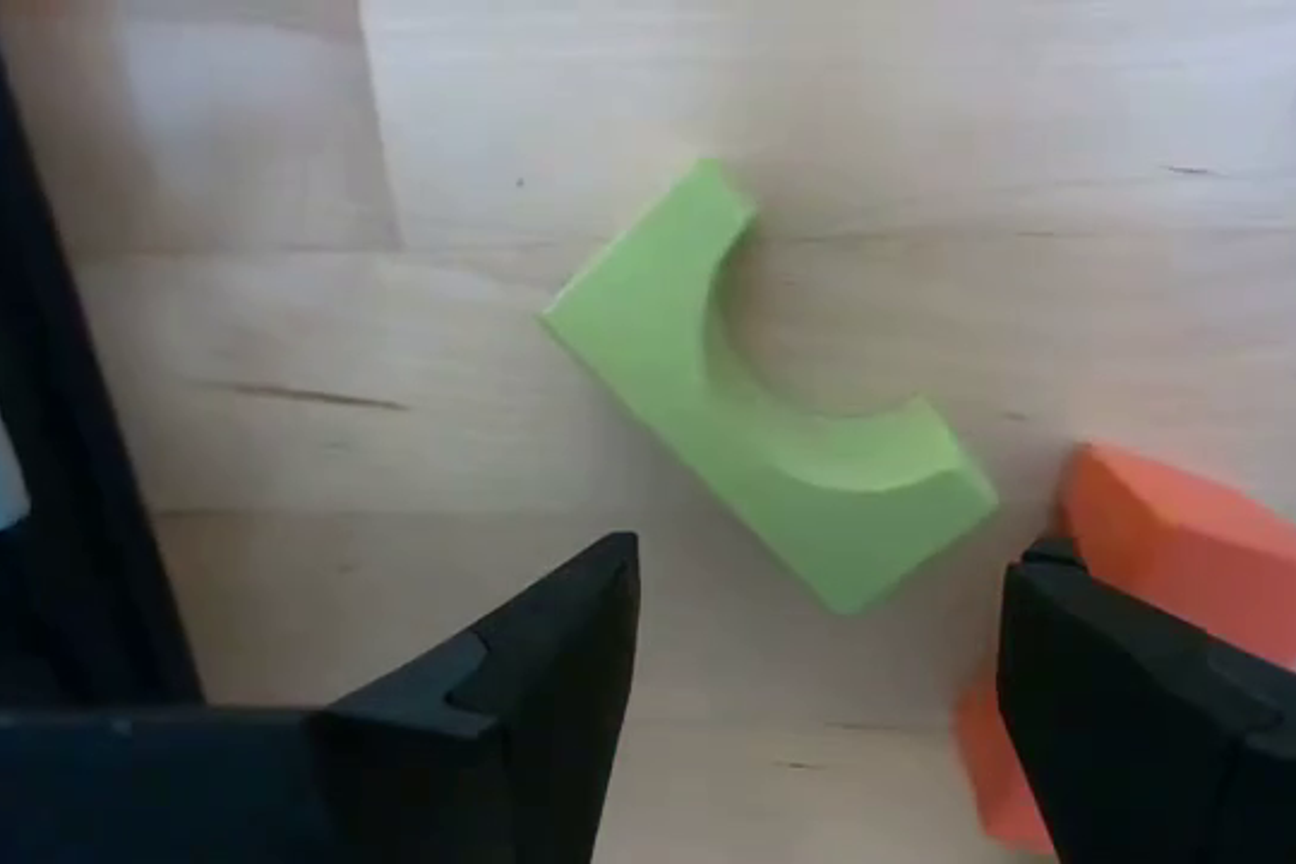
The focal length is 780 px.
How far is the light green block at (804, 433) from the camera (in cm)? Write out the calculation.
Actual span ≈ 5.7 cm
Edge pixels: (622, 236), (922, 560)
Span in pixels = √((922 − 622)² + (560 − 236)²) = 442 px
Depth = focal length × actual span / span in pixels = 780 × 5.7 / 442 = 10.1 cm
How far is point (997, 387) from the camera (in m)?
0.127
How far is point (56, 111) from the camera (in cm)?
12.0
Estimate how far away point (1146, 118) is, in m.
0.112
